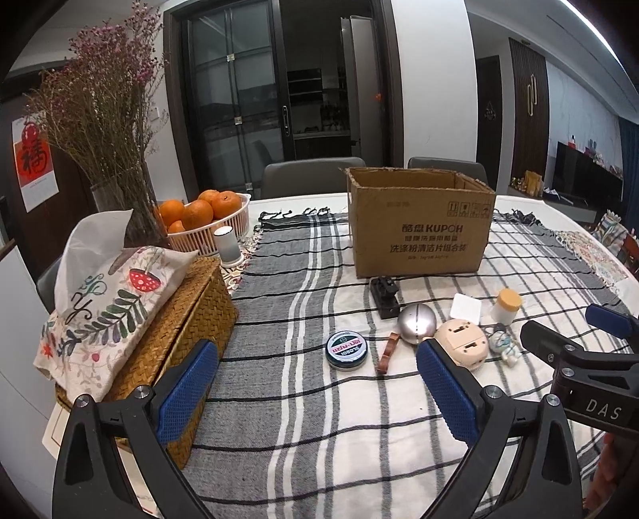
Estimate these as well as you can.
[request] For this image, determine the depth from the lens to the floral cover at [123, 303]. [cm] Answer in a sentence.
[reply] I'd estimate 17.9 cm.
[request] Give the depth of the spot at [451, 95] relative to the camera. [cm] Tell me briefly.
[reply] Roughly 113.2 cm.
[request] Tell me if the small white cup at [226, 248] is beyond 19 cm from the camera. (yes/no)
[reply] yes
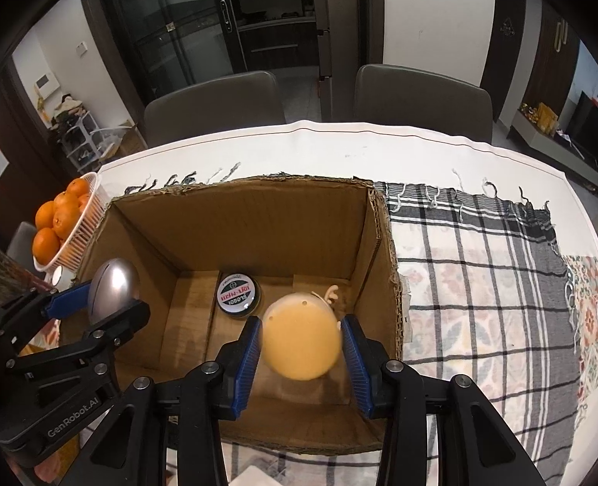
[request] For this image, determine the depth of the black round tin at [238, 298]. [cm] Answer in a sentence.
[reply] I'd estimate 24.1 cm.
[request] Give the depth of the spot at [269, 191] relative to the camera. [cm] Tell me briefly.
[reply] Roughly 15.5 cm.
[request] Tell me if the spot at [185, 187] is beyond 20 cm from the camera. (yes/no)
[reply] no
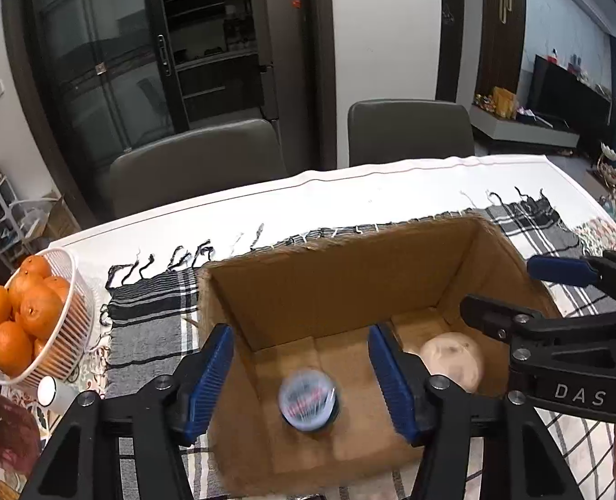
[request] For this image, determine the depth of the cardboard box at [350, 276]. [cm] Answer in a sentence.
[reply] I'd estimate 22.5 cm.
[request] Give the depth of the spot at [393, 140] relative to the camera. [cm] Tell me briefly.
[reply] Roughly 58.6 cm.
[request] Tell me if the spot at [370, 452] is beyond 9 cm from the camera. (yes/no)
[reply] yes
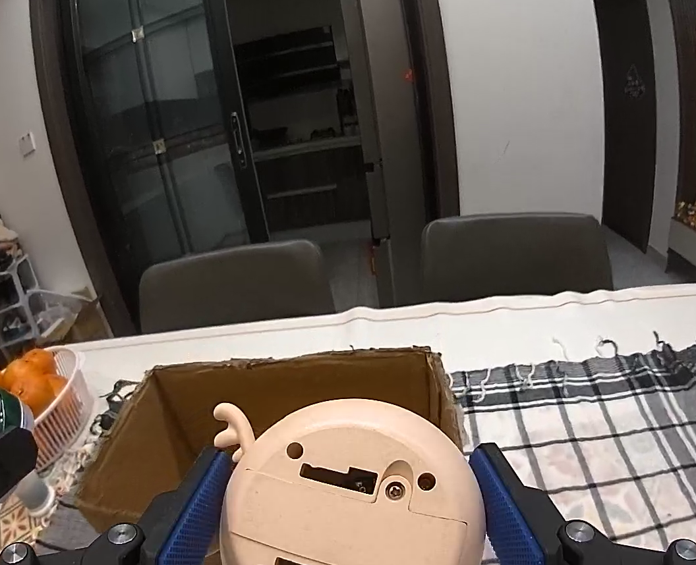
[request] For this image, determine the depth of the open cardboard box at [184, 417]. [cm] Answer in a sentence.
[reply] I'd estimate 32.2 cm.
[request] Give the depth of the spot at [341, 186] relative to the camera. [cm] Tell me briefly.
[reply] Roughly 332.0 cm.
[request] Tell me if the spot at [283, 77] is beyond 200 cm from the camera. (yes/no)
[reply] yes
